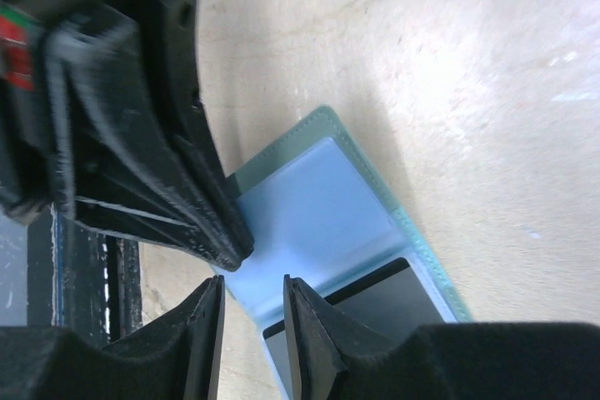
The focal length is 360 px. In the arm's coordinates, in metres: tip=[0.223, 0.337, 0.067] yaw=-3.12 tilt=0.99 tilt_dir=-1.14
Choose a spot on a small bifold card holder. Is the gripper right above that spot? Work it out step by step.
Small bifold card holder: at (337, 237)
Where the gripper would land: (310, 282)
Error right in the image ≈ 0.022 m
Error up in the image ≈ 0.024 m
Image right, in the arm's axes = (cos(yaw), sin(yaw)) = (cos(-3.12), sin(-3.12)) = (-1.000, -0.022)
Image up, in the arm's axes = (-sin(yaw), cos(yaw)) = (0.022, -1.000)
Move = error right × image right + error up × image up = 0.022 × (-1.000, -0.022) + 0.024 × (0.022, -1.000) = (-0.021, -0.024) m
New position = tip + move = (0.223, 0.337) + (-0.021, -0.024) = (0.202, 0.313) m
Distance to move = √((-0.021)² + (-0.024)²) = 0.032 m
Lined up (within 0.02 m)? 0.032 ≥ 0.02, so no
